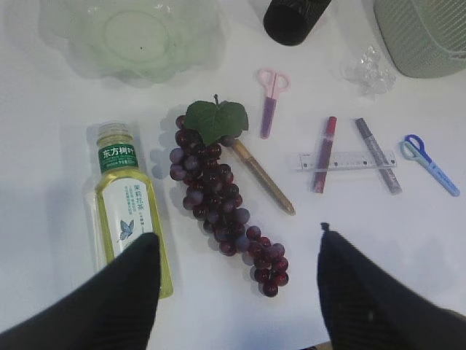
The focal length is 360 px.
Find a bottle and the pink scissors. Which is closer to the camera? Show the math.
Bottle: at (127, 203), depth: about 37.1 cm
Pink scissors: at (275, 82), depth: about 56.2 cm
Compare the depths: 37.1 < 56.2
Closer: bottle
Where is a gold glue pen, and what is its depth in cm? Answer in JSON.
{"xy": [238, 147], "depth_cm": 48.9}
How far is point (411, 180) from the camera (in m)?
0.568
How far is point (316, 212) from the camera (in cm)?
50.0
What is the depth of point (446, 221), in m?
0.559
